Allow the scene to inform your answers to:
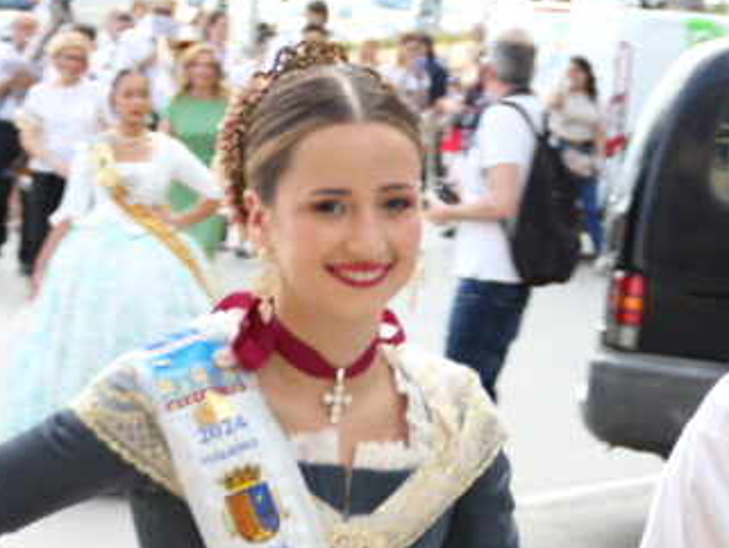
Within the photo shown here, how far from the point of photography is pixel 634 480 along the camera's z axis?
37.2 feet

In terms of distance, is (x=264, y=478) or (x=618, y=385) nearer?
(x=264, y=478)

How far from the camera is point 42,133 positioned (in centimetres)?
1740

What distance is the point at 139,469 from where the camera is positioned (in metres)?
2.97

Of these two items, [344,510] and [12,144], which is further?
[12,144]

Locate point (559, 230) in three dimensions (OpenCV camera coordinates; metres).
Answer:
(0.77, -0.17, 10.97)

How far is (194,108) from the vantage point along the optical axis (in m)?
15.1

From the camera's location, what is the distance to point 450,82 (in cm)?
3028

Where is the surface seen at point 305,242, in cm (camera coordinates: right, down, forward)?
(-6, -3, 300)

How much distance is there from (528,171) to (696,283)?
1971 mm

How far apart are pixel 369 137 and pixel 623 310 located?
6316mm

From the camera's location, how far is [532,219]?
432 inches

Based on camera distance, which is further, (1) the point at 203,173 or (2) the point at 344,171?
(1) the point at 203,173

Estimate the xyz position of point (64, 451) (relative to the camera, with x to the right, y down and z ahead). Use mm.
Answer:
(-314, 186, 2933)

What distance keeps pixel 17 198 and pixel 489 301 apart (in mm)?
11306

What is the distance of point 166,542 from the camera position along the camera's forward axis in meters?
3.00

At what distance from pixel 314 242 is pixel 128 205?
818 centimetres

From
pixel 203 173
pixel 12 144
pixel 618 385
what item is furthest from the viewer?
pixel 12 144

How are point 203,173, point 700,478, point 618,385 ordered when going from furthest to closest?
point 203,173, point 618,385, point 700,478

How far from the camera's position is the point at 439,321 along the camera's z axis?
685 inches

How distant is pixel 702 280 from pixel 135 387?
6.35 metres

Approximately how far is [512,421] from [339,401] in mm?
9848

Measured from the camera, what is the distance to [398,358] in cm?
318
